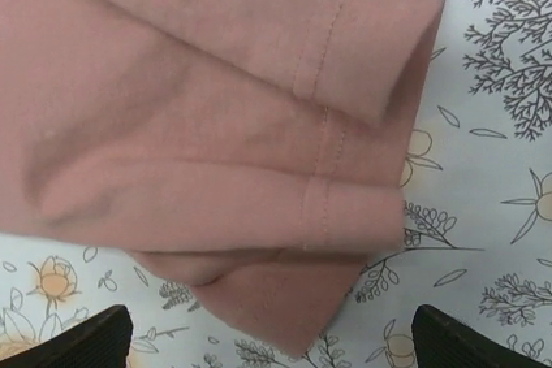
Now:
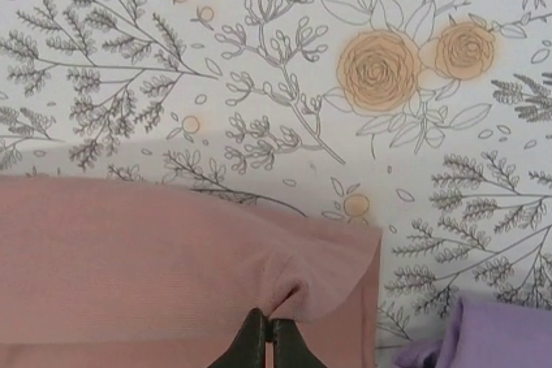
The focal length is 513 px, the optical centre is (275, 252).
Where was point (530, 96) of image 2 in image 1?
out of view
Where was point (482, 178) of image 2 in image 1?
out of view
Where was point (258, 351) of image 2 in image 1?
on the gripper
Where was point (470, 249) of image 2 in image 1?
out of view
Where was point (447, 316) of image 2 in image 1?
out of view
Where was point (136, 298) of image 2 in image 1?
out of view
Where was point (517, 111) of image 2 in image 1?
out of view
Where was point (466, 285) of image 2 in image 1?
out of view
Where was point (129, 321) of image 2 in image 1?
out of view
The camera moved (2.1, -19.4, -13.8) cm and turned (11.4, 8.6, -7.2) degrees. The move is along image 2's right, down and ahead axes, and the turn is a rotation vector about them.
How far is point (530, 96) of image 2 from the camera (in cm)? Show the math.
In image 1: out of view, so can't triangulate
Depth by eye: about 23.8 cm
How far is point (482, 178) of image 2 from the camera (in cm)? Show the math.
In image 1: out of view, so can't triangulate
Depth by eye: about 24.6 cm
